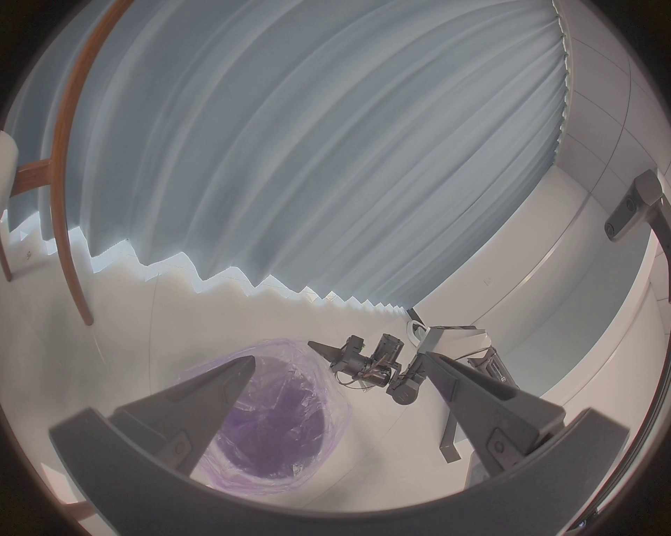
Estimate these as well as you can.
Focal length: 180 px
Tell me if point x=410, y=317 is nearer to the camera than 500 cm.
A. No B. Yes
B
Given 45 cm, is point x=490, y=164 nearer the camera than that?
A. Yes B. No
B
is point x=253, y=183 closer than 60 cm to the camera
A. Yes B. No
A
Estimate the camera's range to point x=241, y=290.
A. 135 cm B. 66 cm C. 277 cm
B
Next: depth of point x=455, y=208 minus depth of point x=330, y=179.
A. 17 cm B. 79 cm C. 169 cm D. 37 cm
D
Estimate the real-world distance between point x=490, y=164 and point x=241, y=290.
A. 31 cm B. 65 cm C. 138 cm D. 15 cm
C
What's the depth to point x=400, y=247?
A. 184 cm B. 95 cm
B
